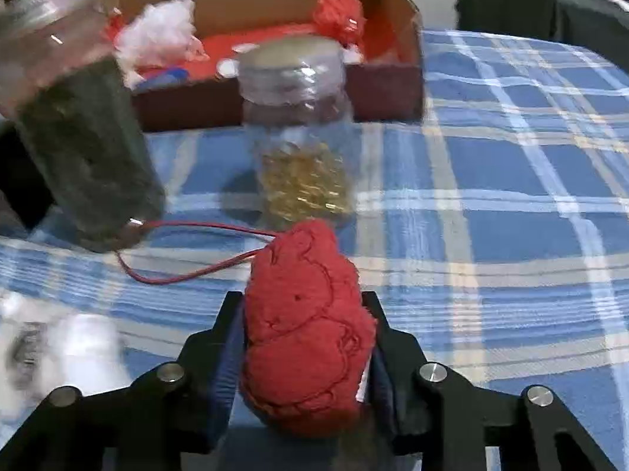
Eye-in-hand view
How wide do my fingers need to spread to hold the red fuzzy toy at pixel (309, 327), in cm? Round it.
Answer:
Probably around 4 centimeters.
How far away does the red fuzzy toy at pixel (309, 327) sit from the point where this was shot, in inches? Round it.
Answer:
I'd estimate 4 inches.
